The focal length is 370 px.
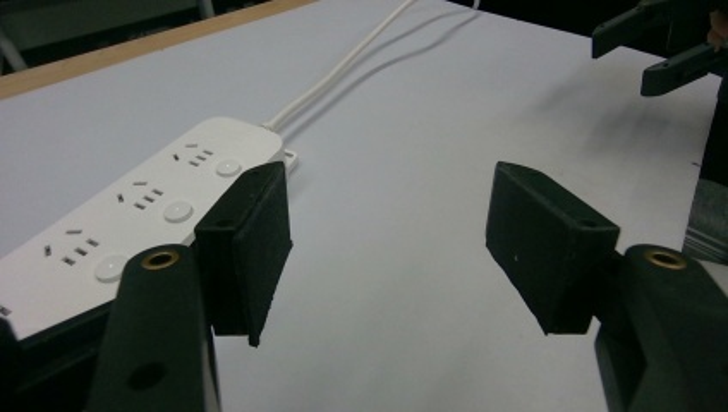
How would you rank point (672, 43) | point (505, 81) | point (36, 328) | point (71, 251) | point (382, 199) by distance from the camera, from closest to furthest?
point (36, 328), point (71, 251), point (382, 199), point (672, 43), point (505, 81)

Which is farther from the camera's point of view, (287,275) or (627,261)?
(287,275)

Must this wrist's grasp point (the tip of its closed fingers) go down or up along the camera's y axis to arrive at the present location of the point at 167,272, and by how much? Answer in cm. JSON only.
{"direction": "down", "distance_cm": 1.7}

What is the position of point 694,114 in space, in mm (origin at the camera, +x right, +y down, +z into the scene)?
(327, -91, 367)

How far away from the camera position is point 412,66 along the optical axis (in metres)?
0.418

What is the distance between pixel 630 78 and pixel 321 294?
43.5 cm

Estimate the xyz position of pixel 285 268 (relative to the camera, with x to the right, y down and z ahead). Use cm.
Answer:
(-4.6, 3.7, 21.9)

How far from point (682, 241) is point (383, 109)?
248mm

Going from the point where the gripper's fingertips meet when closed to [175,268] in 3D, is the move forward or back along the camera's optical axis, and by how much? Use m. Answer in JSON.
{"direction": "back", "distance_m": 0.037}

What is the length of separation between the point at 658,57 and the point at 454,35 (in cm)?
25.2

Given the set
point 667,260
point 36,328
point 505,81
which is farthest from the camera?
point 505,81

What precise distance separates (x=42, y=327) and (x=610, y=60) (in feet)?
1.881

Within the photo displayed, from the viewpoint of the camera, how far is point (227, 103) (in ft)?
1.129

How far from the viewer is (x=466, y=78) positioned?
15.84 inches

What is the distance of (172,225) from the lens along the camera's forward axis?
0.643 ft

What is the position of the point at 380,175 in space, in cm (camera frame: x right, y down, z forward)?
(1.2, -2.3, 28.2)

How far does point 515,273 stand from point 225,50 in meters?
0.433

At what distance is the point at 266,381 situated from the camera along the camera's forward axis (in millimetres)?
173

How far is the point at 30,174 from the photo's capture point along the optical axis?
26.4 centimetres

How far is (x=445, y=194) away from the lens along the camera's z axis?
10.59 inches

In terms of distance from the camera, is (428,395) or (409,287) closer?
(428,395)

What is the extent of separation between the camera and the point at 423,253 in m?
0.231

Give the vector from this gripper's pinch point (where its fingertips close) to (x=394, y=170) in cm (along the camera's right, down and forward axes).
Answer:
(1.8, -2.3, 17.9)

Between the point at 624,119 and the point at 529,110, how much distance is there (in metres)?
0.090

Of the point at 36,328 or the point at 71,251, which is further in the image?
the point at 71,251

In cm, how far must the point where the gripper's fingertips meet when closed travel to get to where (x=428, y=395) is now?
11.4

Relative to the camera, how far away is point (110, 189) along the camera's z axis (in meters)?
0.211
